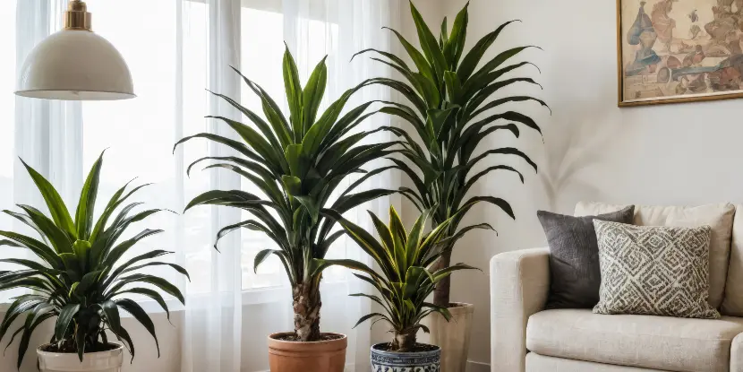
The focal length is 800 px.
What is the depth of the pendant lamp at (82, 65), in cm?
250.6
